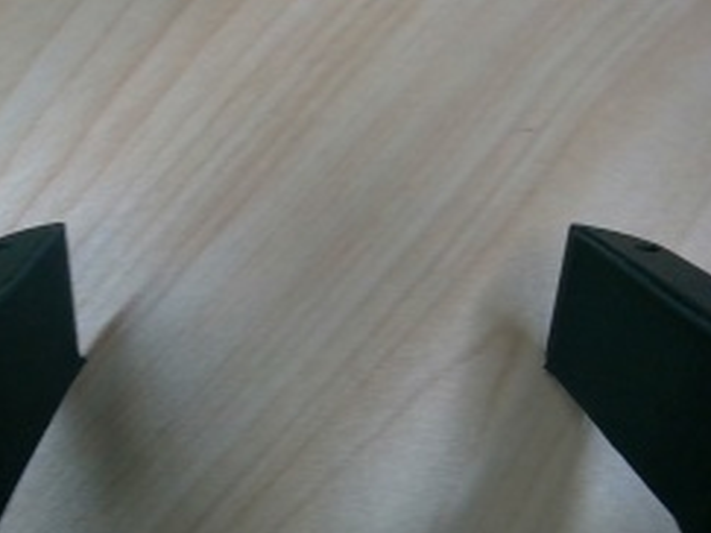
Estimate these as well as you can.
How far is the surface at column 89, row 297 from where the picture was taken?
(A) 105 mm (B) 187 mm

A

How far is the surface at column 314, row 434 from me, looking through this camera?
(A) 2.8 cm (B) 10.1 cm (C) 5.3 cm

B

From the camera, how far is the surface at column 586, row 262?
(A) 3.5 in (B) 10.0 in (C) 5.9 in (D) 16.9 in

A

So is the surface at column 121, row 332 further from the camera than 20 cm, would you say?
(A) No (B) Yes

A

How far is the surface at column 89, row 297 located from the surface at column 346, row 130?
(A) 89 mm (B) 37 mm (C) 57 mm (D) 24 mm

C

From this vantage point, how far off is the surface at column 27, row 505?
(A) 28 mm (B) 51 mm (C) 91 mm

C

